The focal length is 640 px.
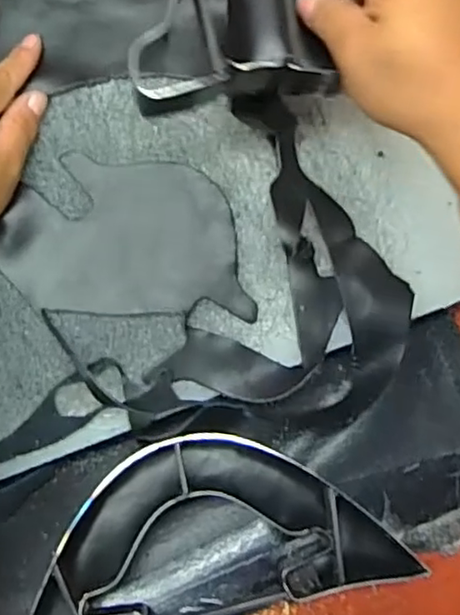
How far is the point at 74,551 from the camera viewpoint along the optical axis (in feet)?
1.39

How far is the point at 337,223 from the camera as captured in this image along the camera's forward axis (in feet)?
1.41

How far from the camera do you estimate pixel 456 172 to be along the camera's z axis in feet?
1.02

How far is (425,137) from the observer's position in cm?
31.2

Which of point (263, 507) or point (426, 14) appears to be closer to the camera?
point (426, 14)

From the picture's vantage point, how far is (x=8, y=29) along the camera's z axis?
410mm

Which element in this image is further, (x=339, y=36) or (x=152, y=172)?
(x=152, y=172)

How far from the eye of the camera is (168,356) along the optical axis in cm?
41.5

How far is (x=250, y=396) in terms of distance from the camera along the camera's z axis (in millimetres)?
414

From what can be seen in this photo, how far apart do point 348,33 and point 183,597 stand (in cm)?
35.6

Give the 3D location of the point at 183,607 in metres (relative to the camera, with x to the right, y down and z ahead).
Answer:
(-0.031, 0.200, 0.421)

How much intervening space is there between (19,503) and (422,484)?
0.28 metres

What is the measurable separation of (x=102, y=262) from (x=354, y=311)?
6.71 inches

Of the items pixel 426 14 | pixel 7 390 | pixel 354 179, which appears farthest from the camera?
pixel 354 179

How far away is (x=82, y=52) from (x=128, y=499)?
0.983 ft

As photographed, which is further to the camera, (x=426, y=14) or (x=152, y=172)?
(x=152, y=172)

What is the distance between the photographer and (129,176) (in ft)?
1.37

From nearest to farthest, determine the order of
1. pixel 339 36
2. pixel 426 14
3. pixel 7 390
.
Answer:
pixel 426 14
pixel 339 36
pixel 7 390

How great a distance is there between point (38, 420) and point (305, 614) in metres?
0.22

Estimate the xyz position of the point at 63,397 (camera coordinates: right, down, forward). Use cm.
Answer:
(-10.7, 5.8, 40.4)

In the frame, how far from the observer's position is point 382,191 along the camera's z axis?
0.44m

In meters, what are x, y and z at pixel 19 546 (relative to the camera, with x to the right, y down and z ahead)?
(-0.144, 0.164, 0.429)

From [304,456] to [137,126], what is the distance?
0.843ft
